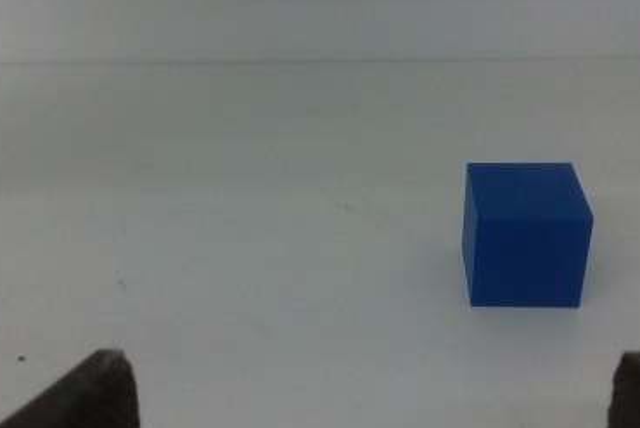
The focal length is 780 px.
After going 0.3 m forward, am I still short of the blue cube located at (528, 212)?
A. No B. Yes
Answer: A. No
Give the lateral move that would center the gripper on the blue cube located at (528, 212).
A. right by 0.08 m B. left by 0.08 m
Answer: A. right by 0.08 m
